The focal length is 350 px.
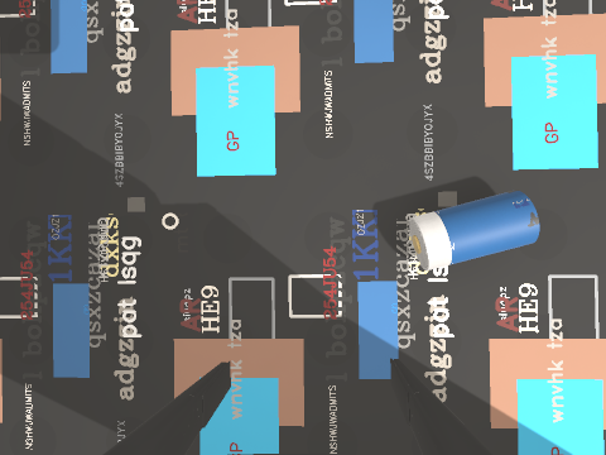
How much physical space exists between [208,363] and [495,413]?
0.487 ft

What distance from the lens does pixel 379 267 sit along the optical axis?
17.7 centimetres

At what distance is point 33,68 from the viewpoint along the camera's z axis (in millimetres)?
194

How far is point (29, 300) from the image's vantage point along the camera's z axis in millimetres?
193

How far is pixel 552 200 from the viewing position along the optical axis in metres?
0.170

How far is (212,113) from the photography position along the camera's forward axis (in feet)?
0.608

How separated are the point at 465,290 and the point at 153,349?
0.165 m

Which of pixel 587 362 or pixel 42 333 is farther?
pixel 42 333

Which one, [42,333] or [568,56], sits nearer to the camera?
[568,56]

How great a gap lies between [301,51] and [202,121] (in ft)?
0.208

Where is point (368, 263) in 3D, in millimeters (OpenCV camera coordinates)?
(34, 19, 178)

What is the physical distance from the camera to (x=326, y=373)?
17.9cm

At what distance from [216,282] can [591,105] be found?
0.211m

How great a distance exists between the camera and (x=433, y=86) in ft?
0.575

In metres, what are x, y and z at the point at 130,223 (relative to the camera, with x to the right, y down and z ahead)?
(-0.091, -0.002, 0.189)

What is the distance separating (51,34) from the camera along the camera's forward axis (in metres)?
0.194
